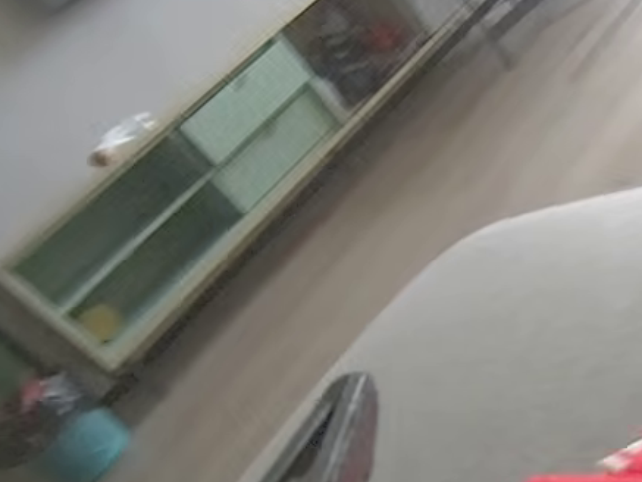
Does this frame include the low cabinet?
Yes
Checking: how far is the point at <93, 465> from my camera right now? Round it. Don't use digits.
One hundred eighty-nine centimetres
